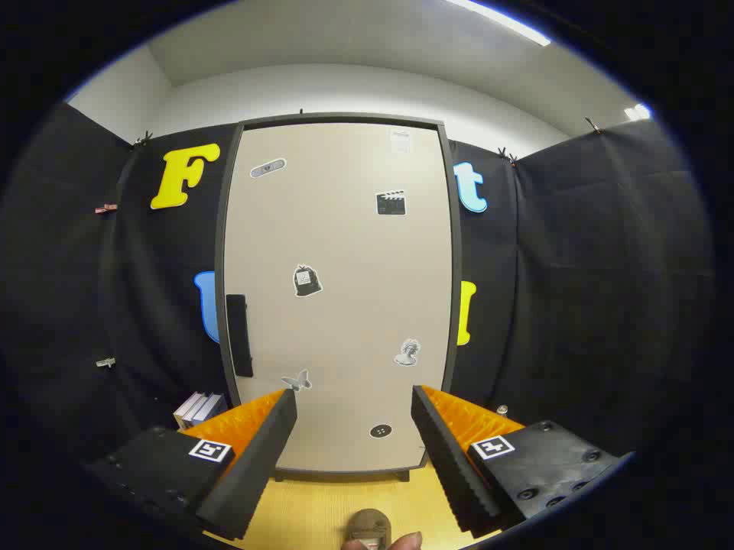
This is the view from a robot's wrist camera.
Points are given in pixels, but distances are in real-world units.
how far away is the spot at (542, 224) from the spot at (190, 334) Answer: 58.8 inches
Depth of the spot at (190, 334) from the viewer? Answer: 27.9 inches
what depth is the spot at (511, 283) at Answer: 36.7 inches
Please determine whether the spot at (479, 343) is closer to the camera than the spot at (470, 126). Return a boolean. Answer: True
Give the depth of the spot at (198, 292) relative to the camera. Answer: 29.0 inches
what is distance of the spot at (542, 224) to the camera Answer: 34.9 inches
